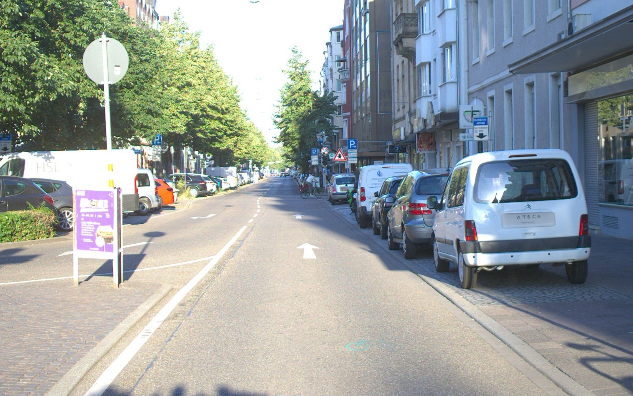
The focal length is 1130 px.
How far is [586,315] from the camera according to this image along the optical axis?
12.0 m

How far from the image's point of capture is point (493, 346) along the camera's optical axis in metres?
10.5

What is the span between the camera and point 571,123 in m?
28.1

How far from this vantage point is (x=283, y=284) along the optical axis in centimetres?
1599

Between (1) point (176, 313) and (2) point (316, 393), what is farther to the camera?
(1) point (176, 313)

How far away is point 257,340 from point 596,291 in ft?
17.9

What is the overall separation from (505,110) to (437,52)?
15.2 meters

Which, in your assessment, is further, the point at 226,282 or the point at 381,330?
the point at 226,282

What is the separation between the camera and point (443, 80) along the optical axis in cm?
4953

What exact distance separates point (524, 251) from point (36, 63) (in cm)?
1765

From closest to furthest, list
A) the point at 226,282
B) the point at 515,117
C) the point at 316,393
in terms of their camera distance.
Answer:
the point at 316,393 → the point at 226,282 → the point at 515,117

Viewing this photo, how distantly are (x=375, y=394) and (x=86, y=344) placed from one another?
310 cm

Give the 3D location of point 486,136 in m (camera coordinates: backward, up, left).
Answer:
(-34.90, 1.76, -5.31)

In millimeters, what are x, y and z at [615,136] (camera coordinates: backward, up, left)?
(-24391, 1231, -6488)

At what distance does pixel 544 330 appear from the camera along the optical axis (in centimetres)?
1115

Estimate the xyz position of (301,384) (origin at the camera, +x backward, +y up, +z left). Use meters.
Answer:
(-8.44, -1.41, 0.09)

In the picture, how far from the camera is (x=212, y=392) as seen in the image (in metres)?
8.12

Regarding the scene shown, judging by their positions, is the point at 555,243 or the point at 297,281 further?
the point at 297,281

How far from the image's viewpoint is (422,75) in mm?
58859

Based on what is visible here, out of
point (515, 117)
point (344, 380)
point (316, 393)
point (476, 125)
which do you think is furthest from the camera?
point (476, 125)

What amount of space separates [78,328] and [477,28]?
32.0 m

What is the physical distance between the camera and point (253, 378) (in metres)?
8.57

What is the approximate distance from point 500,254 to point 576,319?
2633 mm
